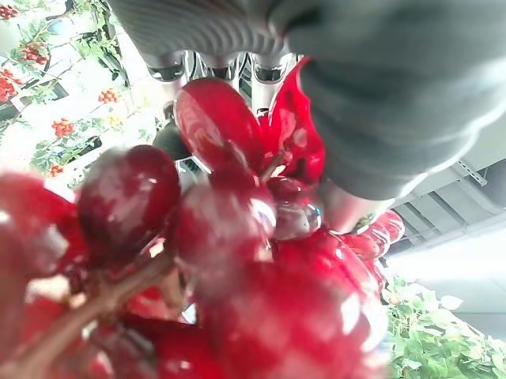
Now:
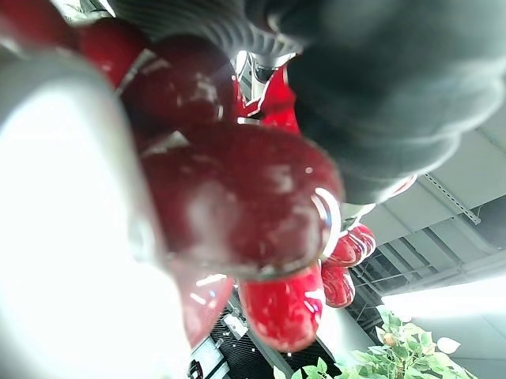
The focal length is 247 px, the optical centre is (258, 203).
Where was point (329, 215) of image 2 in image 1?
moved
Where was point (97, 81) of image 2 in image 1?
moved
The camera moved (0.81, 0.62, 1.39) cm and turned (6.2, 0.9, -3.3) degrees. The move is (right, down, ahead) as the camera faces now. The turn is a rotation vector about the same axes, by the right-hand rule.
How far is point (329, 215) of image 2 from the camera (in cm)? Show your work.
In image 1: it moved, so can't triangulate
Depth ≈ 7.7 cm
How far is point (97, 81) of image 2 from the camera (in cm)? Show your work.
In image 1: it moved, so can't triangulate
Depth ≈ 5.9 cm
